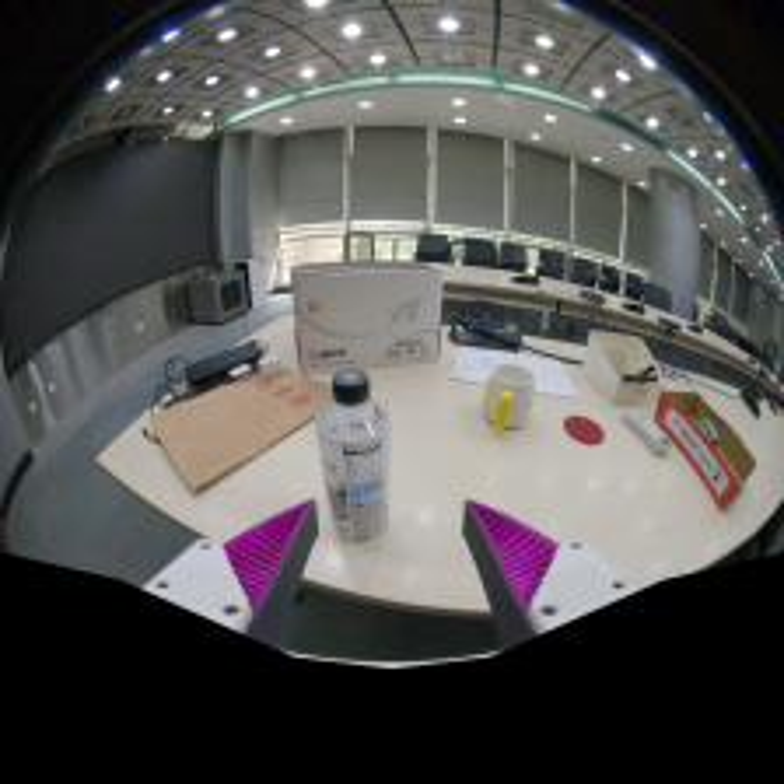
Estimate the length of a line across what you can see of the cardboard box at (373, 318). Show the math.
True span: about 30.9 cm
Edge pixels: (295, 318), (439, 318)
Span in pixels = 439 - 295 = 144 px
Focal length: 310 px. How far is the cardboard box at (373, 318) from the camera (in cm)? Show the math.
Depth = focal length * true span / span in pixels = 310 * 30.9 / 144 = 66.5 cm
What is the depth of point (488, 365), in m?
0.717
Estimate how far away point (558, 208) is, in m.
4.307
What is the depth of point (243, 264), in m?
3.751
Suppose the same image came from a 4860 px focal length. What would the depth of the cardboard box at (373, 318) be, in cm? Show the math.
Depth = focal length * true span / span in pixels = 4860 * 30.9 / 144 = 1042.9 cm
